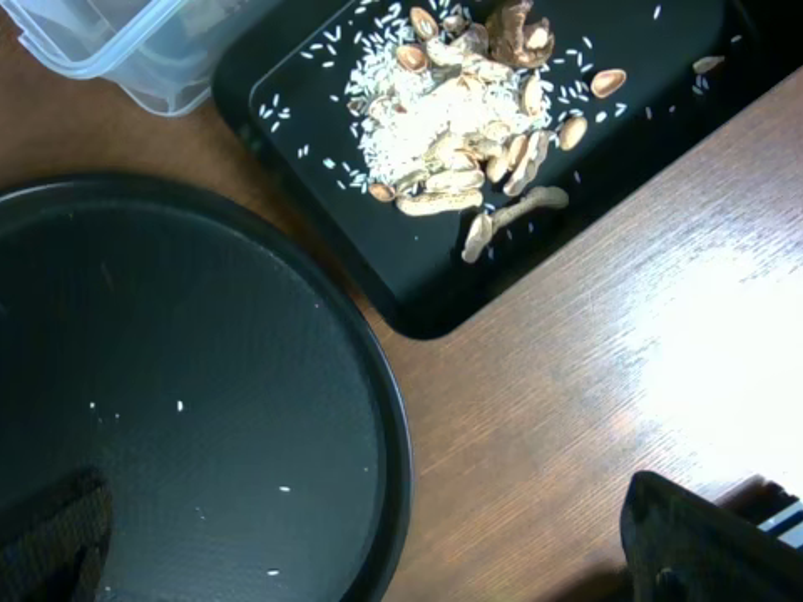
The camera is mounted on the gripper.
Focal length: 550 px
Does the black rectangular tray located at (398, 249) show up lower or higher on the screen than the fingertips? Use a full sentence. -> The black rectangular tray located at (398, 249) is higher in the photo.
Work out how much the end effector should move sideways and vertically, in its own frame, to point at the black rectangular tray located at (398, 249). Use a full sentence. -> The sideways and vertical offset from the gripper's axis to the black rectangular tray located at (398, 249) is 1.9cm right and 3.6cm down.
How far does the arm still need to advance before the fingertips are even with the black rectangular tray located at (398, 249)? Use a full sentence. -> In the gripper's forward direction, the gap from the tips to the black rectangular tray located at (398, 249) measures 23.3cm.
